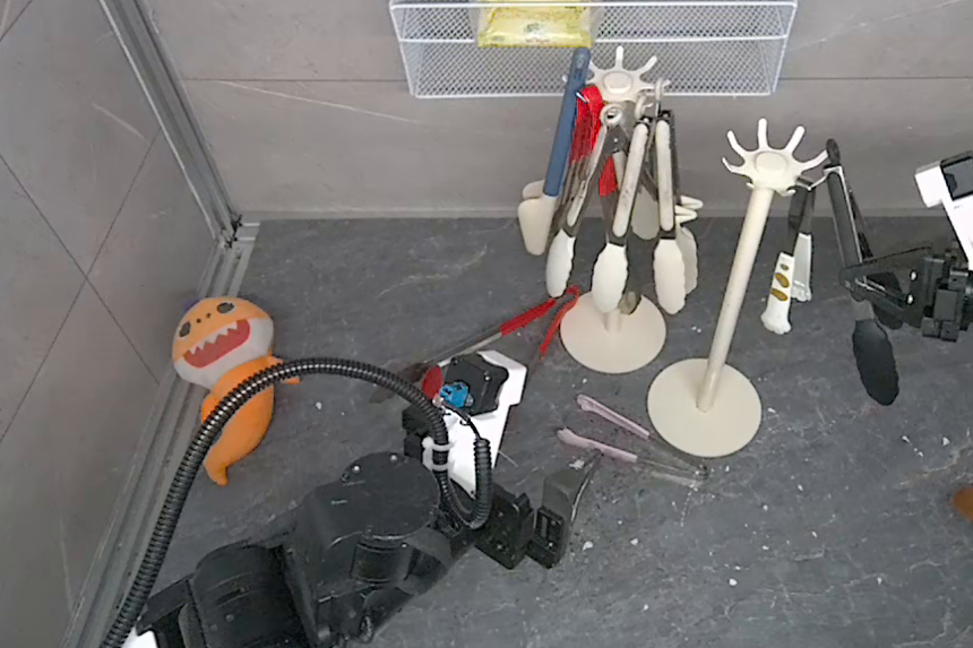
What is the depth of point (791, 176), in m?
0.71
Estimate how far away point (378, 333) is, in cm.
110.0
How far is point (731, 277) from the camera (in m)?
0.83
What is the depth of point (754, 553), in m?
0.91
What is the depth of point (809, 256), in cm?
78.3
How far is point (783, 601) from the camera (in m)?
0.88
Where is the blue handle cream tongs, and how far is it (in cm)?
(537, 208), 91.4 cm
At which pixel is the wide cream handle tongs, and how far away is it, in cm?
(668, 252), 87.6 cm
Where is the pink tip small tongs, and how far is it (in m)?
(665, 463), 0.981 m
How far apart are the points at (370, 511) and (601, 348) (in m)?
0.66
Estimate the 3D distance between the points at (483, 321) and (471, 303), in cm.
3.8
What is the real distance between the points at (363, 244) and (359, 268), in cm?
4.9
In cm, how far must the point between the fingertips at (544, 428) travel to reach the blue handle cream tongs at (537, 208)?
34.0
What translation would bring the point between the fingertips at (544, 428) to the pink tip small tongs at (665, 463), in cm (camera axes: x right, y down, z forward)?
13.1, 10.0, 34.4
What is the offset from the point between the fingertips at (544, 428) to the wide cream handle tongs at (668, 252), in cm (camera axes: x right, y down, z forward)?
12.2, -14.6, 23.8
